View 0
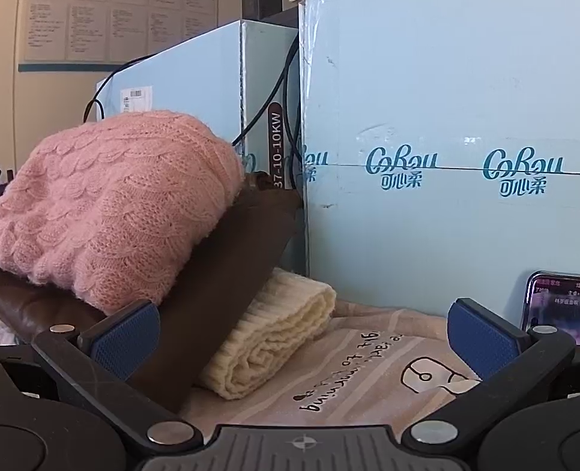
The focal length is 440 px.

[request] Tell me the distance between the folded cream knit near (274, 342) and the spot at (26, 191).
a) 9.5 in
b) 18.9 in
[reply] a
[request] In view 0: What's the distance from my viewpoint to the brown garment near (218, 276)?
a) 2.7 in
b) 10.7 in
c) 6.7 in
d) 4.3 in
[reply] b
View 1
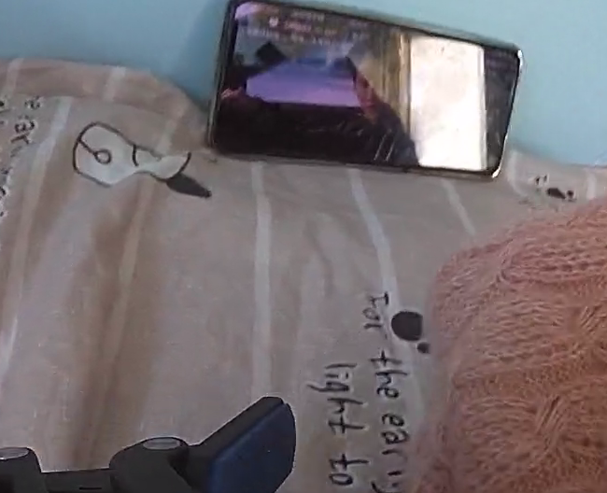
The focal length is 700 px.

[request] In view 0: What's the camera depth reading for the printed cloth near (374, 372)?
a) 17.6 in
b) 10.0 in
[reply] b
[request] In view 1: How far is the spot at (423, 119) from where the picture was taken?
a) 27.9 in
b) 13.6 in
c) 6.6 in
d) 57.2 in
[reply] b
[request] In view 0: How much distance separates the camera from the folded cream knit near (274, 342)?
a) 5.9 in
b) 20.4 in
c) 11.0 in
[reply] c
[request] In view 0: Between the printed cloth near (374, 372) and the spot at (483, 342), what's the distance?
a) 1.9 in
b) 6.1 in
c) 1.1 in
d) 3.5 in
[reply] b
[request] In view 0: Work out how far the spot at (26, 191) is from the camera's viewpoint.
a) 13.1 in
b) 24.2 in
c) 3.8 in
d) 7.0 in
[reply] a
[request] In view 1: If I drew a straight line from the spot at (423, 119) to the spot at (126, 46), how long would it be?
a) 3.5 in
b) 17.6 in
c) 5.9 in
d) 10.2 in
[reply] c
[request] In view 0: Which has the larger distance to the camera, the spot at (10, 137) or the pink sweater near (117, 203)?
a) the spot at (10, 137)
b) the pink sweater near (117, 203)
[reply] a
